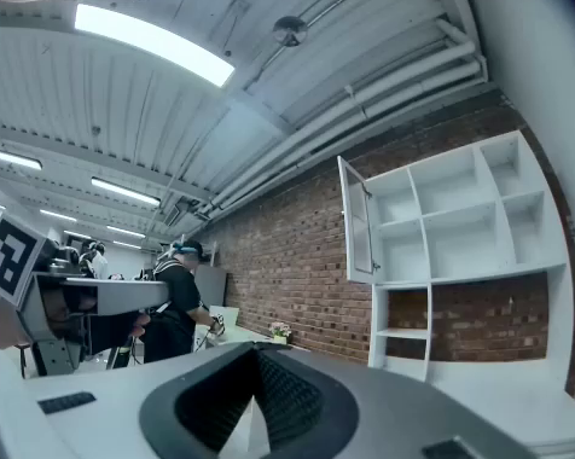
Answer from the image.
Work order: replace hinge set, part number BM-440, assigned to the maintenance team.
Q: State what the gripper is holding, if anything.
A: The gripper isn't holding anything.
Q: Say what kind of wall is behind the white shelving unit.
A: A brick wall
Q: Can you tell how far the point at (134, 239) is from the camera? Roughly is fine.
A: roughly 4.2 meters
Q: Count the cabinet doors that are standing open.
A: There is one open cabinet door.
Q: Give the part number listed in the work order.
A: The part number is BM-440.
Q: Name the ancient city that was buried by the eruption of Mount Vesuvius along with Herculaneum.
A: Pompeii
